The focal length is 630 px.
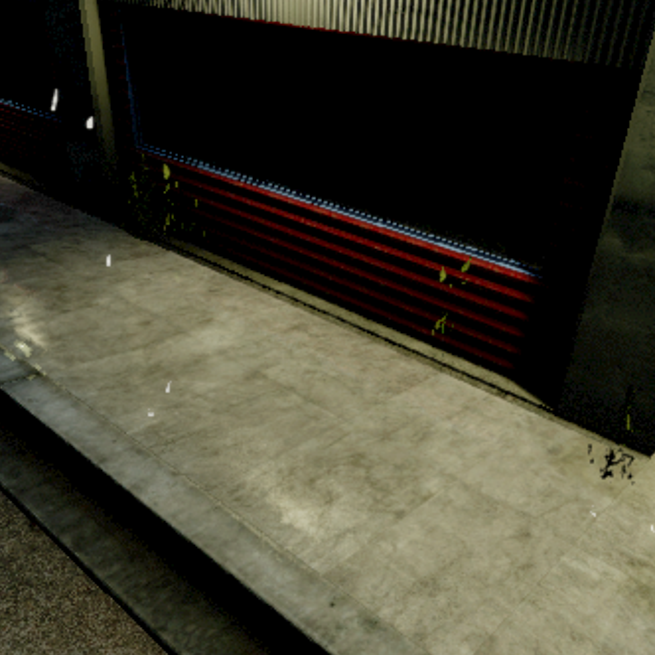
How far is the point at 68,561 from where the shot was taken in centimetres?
372

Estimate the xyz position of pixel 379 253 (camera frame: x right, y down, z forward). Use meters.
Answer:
(0.56, -0.69, 6.54)

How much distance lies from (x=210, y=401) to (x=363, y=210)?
280cm

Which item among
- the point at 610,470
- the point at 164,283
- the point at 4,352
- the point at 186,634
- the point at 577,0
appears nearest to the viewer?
the point at 186,634

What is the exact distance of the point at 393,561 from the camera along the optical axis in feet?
11.1

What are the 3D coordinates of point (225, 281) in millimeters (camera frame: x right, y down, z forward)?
(-1076, -436, 7369)

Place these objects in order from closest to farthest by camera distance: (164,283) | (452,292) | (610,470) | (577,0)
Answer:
(610,470), (577,0), (452,292), (164,283)

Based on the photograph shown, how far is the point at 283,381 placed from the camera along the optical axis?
208 inches

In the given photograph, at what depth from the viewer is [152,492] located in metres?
3.87

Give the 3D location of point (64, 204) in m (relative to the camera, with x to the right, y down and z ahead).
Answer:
(-3.61, -1.59, 9.80)

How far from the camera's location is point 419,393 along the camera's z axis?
5.20 m

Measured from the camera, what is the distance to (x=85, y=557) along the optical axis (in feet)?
12.0

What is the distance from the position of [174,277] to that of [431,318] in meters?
2.93

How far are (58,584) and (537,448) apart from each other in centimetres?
326

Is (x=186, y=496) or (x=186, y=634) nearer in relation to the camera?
(x=186, y=634)

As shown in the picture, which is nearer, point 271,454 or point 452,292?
point 271,454

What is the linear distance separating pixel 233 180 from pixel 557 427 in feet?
16.0

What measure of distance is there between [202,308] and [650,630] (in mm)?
4985

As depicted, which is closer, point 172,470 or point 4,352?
point 172,470

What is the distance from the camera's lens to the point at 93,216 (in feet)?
32.5

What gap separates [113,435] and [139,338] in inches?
63.4

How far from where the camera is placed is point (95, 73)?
29.8ft

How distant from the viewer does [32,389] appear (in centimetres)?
496
